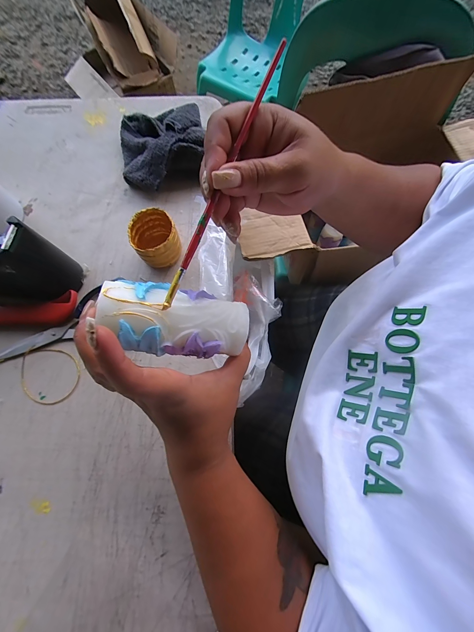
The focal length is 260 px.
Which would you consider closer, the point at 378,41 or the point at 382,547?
the point at 382,547

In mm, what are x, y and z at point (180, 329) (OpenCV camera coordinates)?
(-41, 10, 195)

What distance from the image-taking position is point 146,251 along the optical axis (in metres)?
0.309

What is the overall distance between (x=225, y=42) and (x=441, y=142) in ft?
3.126

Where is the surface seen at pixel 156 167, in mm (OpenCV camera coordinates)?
(-110, -204, 365)

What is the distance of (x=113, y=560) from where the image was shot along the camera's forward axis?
0.255 m

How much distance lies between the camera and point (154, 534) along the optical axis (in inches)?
10.31

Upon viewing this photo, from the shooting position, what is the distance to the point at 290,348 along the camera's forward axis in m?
0.502

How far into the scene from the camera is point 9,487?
0.915 feet

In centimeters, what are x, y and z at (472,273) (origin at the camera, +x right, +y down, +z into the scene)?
(16.5, -3.0, 18.5)

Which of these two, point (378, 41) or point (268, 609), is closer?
point (268, 609)

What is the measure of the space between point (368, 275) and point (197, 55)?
2.197m

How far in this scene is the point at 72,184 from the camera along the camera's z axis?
1.325 feet

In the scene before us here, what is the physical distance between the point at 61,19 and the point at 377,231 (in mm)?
2831

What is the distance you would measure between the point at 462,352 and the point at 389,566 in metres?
0.134

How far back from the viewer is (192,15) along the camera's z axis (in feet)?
5.980

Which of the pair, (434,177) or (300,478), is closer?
(300,478)

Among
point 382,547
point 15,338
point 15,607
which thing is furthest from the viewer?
point 15,338

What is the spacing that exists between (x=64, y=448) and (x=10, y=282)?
0.656ft

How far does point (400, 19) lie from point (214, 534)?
87.6 cm

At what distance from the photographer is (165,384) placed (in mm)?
177

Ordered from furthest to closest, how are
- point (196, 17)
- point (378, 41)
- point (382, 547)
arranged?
point (196, 17) > point (378, 41) > point (382, 547)

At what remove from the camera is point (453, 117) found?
0.563 m
